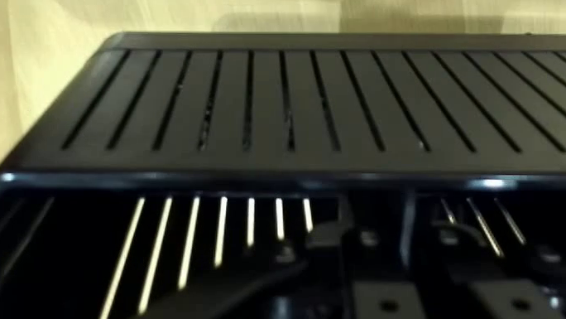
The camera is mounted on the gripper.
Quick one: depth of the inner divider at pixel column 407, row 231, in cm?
roughly 13.4cm
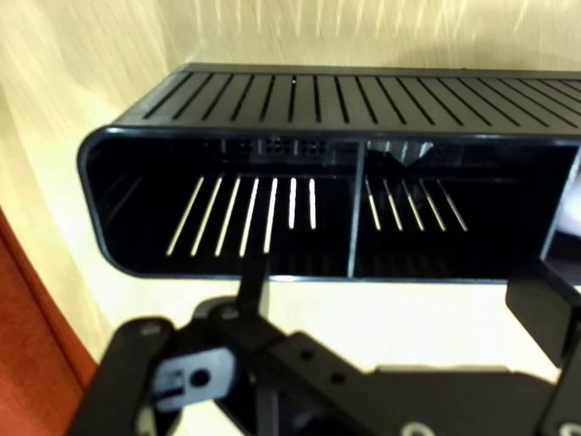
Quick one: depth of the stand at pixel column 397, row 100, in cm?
roughly 17.6cm
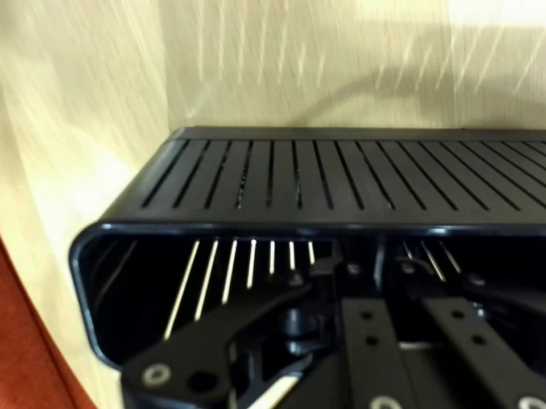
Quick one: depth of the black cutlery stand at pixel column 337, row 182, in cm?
roughly 15.3cm
